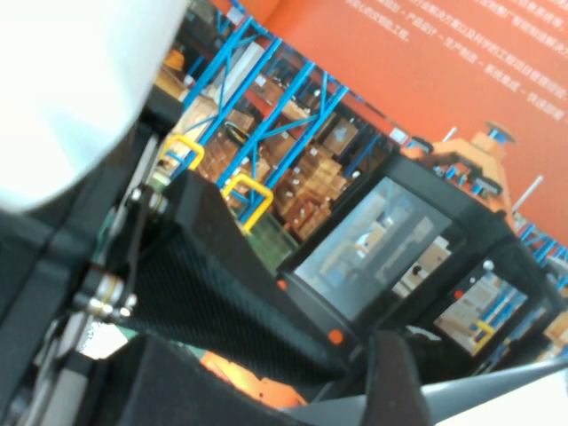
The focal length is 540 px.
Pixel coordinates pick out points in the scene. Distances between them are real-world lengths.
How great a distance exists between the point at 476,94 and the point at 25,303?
0.535ft

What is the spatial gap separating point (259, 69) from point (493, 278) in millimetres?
121

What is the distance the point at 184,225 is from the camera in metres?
0.13

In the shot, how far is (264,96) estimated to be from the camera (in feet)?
0.72

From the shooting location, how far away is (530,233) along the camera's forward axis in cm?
18.3

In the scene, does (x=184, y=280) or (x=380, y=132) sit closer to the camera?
(x=184, y=280)

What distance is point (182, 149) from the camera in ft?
0.74

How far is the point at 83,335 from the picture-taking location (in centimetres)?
11.4

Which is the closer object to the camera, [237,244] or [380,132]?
[237,244]

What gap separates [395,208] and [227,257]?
0.08m

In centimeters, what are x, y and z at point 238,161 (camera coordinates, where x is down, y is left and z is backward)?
(-2.6, 1.9, -22.3)

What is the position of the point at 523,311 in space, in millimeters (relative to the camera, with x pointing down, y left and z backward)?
(29, -80, -180)

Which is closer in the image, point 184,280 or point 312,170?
point 184,280

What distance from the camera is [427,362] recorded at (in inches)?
7.47

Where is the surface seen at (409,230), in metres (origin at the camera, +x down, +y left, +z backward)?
(0.002, -0.047, -0.199)

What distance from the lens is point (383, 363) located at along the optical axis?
99mm

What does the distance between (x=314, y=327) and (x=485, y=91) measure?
0.10 meters

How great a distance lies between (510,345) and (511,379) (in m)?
0.01

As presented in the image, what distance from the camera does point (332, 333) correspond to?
205mm

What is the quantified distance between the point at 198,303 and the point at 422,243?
3.48 inches

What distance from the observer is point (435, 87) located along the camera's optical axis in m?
0.20
